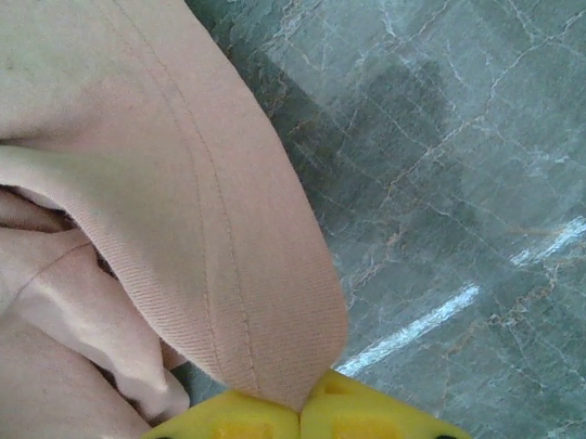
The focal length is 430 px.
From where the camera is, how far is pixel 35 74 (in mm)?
167

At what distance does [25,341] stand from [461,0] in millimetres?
217

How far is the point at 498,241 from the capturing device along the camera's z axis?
0.152 m

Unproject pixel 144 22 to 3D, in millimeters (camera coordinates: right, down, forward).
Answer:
(-53, -70, 153)

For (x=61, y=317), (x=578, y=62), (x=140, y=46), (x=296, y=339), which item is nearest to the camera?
(x=296, y=339)

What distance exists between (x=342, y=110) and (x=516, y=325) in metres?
0.105

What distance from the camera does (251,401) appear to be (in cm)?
7.4

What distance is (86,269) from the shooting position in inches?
6.82

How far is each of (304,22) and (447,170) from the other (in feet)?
0.238

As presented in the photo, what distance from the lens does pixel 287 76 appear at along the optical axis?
0.508ft

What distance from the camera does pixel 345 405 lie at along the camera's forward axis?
7.2cm

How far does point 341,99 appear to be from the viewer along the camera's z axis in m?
0.152

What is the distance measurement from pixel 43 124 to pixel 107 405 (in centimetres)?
12.4

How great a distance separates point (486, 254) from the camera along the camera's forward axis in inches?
6.07

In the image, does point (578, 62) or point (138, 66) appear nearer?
point (578, 62)

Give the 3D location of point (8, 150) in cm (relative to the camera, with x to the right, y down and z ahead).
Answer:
(-11.0, -2.7, 16.5)

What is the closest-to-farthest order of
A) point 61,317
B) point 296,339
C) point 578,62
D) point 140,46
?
point 296,339
point 578,62
point 140,46
point 61,317

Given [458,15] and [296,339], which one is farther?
[458,15]

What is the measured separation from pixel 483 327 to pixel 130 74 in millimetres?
163

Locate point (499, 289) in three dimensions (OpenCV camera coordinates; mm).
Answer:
(78, 27, 156)

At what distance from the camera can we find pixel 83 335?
0.583 ft

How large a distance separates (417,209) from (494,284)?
0.133 feet

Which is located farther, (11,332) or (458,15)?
(11,332)
